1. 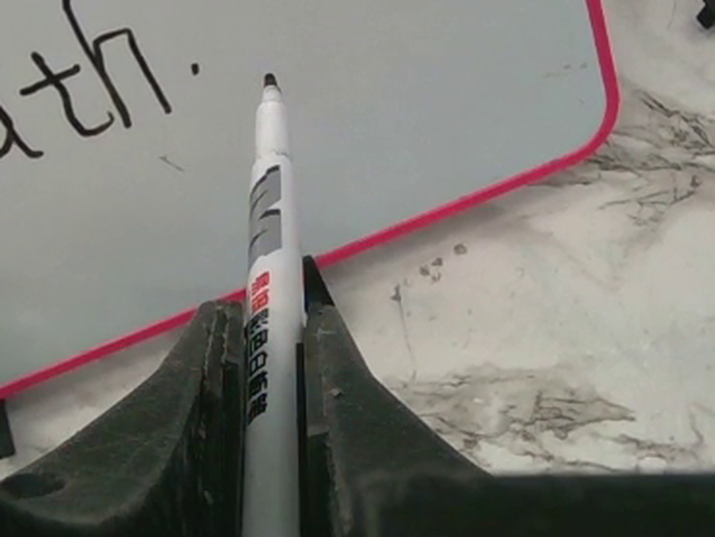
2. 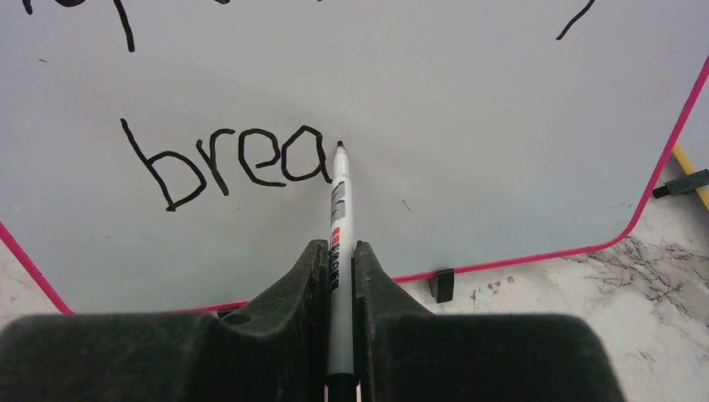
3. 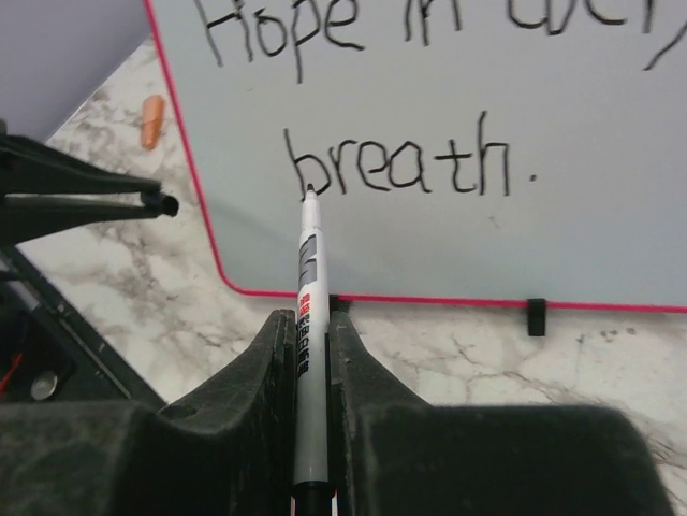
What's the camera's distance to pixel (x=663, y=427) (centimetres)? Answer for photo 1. Looks like 35.1 centimeters.
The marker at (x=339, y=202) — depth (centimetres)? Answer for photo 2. 16.3 centimeters.
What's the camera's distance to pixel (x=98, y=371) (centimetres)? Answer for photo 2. 3.0 centimeters, roughly.
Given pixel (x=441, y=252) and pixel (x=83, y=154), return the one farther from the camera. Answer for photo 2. Pixel (x=441, y=252) sits farther back.
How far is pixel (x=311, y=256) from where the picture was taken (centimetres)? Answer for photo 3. It's 16.7 centimeters away.
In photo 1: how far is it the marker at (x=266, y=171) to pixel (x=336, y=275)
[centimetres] Around 21.8 centimeters.
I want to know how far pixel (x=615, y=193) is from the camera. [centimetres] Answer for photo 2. 25.3 centimeters or so.
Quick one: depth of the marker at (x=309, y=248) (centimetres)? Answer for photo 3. Around 17.0 centimeters.
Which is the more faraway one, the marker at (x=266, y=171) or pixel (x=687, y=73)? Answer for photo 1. It would be pixel (x=687, y=73).
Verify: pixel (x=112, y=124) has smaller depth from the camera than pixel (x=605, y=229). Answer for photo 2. yes
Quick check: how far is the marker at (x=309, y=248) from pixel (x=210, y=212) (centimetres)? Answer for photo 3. ~24.6 centimeters
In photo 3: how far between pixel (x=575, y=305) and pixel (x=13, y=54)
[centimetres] Approximately 74.5 centimeters.
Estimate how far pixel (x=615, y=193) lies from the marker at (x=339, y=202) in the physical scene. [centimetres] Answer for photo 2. About 21.1 centimeters, straight-line.
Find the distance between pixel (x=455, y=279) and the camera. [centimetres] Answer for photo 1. About 38.4 centimeters from the camera.
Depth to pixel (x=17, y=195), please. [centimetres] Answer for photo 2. It's roughly 19.5 centimeters from the lens.
